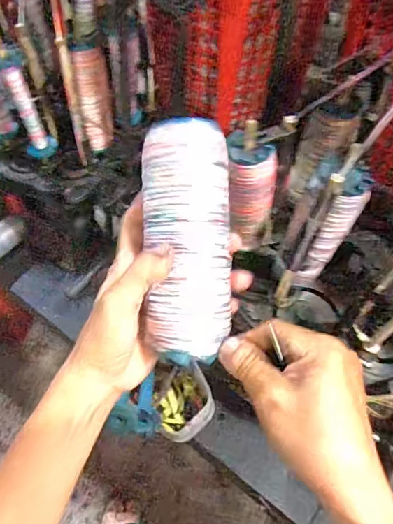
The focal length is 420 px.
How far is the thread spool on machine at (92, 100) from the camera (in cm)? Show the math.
Edge pixels: (85, 48), (103, 150)
Physical size ≈ 14.2 cm
Apparent size = √((103 − 85)² + (150 − 48)²) = 104 px
Depth = focal length × physical size ÷ apparent size = 420 × 14.2 ÷ 104 = 57.3 cm
